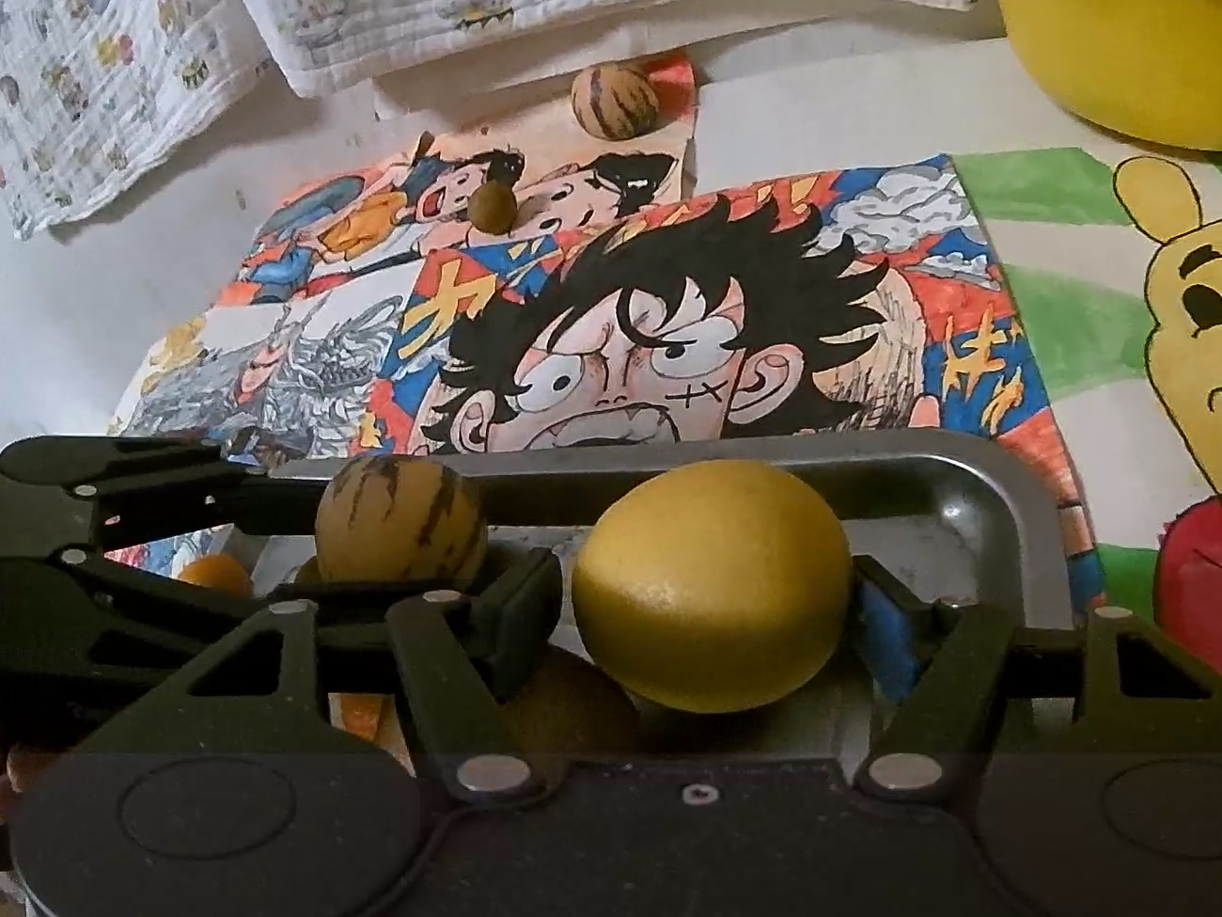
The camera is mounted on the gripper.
**Question:** Before I do anything, I need to know how wide the yellow fruit seen at (711, 586) is.
**Answer:** 5.0 cm.

**Question:** how far away is the yellow bowl from the camera in this shot
**Answer:** 20.4 cm.

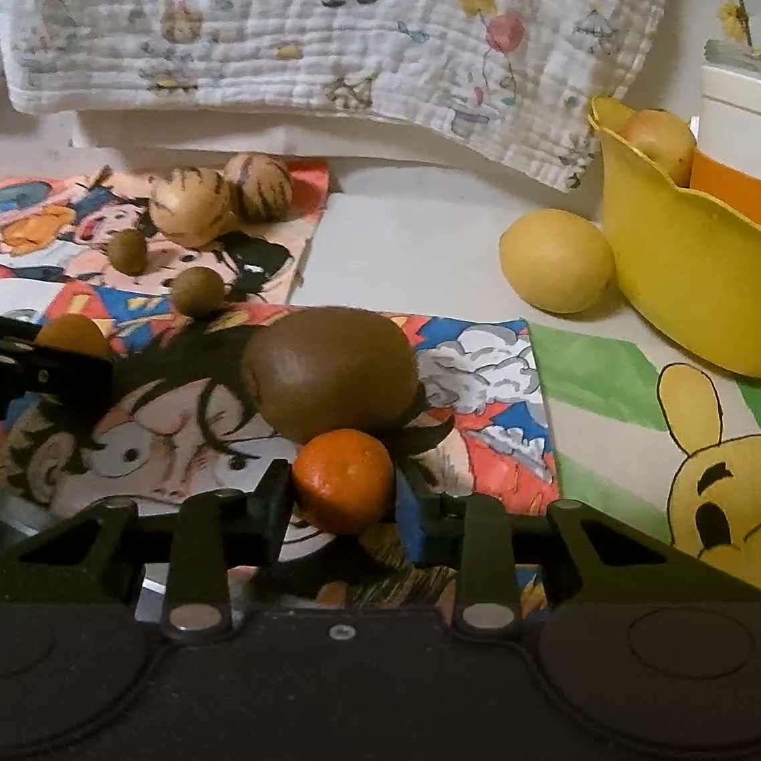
**Question:** Before I do anything, I need to know how wide the tangerine seen at (342, 472) is.
**Answer:** 2.7 cm.

**Question:** how far away is the yellowish fruit seen at (558, 261) from the camera in this shot
**Answer:** 23.4 cm.

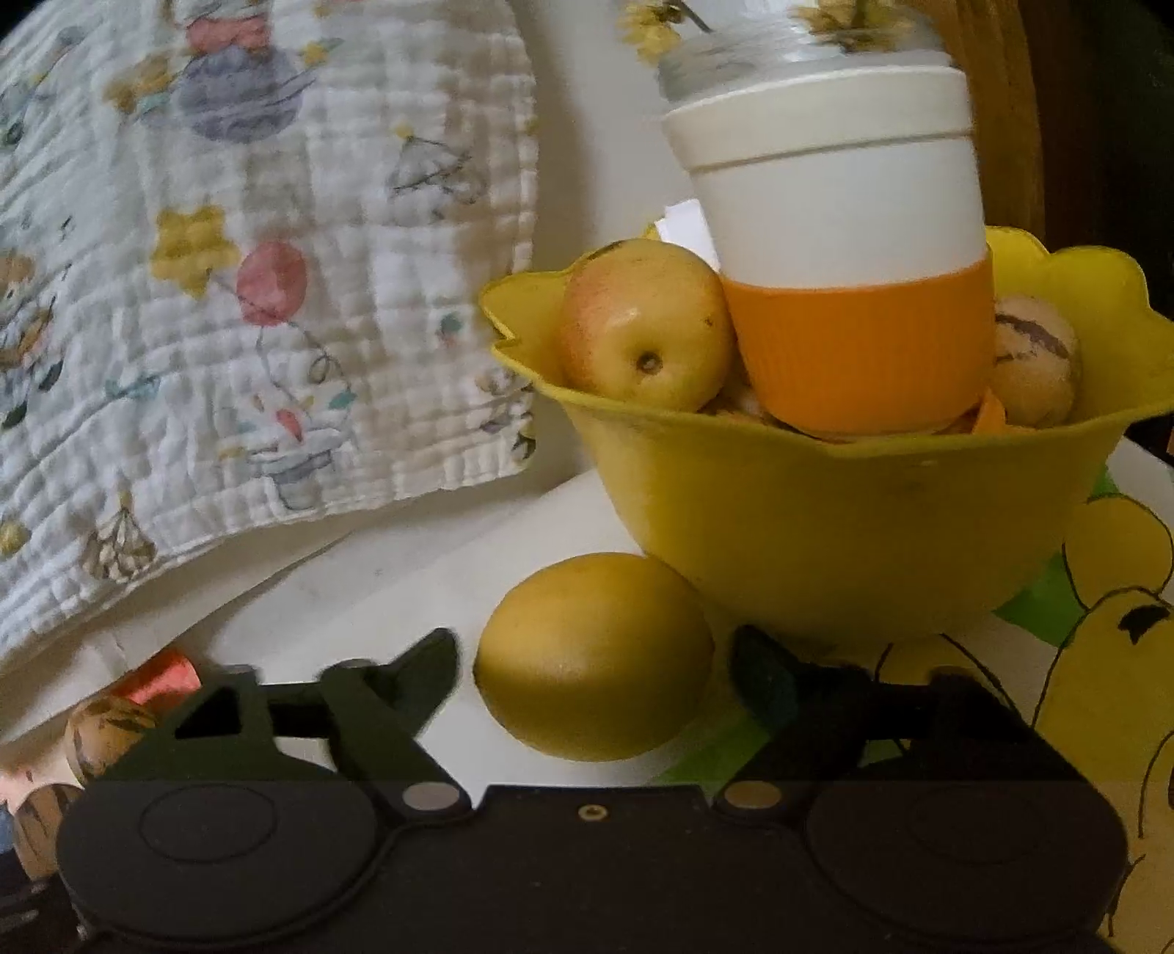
**Question:** Before I do anything, I need to know how wide the yellowish fruit seen at (596, 654) is.
**Answer:** 6.0 cm.

**Question:** how far away is the yellow bowl from the camera in this shot
**Answer:** 9.2 cm.

